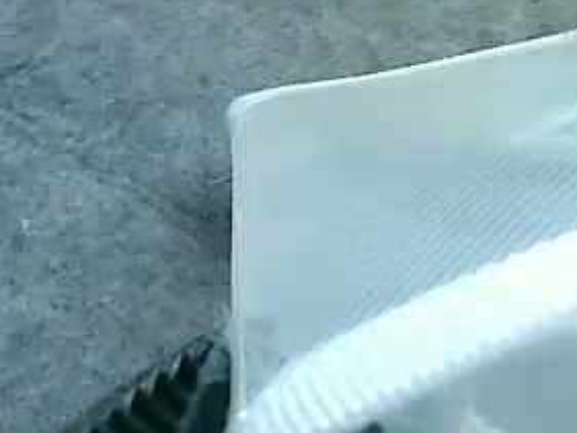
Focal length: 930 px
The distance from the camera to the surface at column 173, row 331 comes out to 0.29 m.
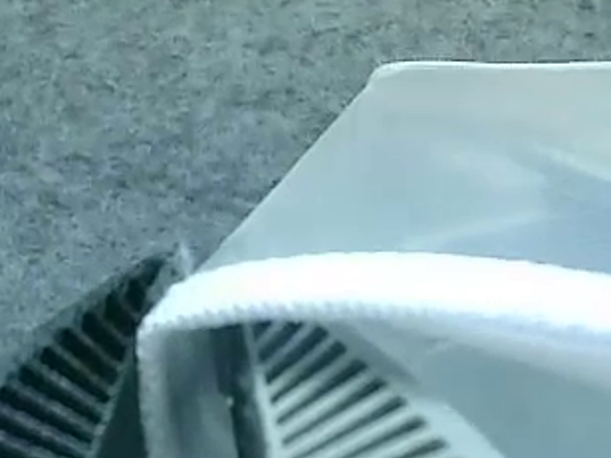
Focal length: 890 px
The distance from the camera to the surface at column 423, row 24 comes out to 0.27 m.
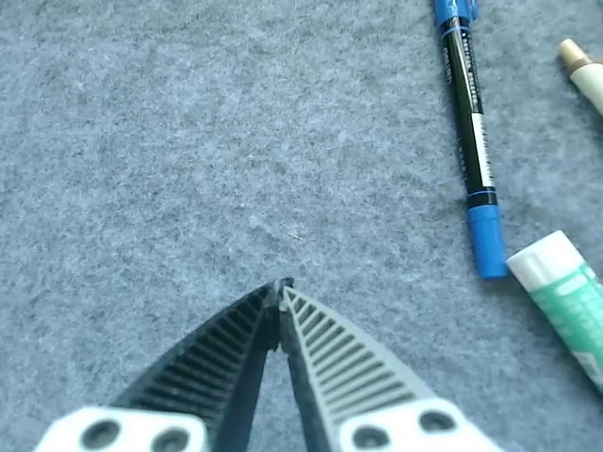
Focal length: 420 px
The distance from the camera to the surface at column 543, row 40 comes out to 0.16 m.
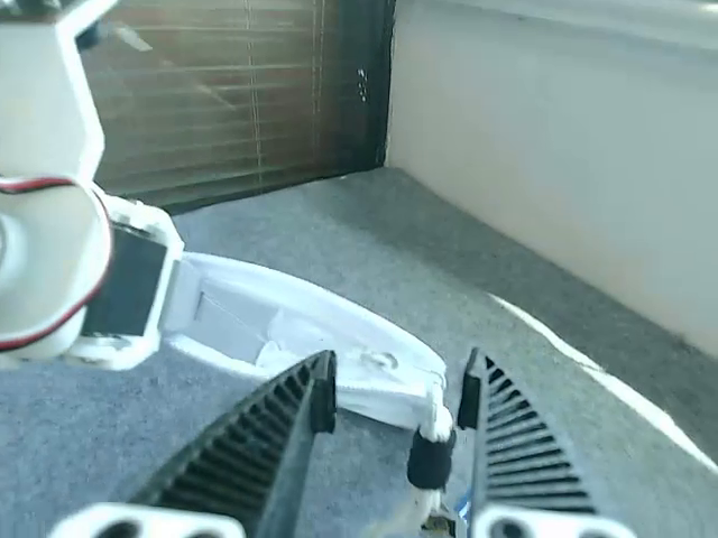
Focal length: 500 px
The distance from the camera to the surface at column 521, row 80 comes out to 0.51 m.
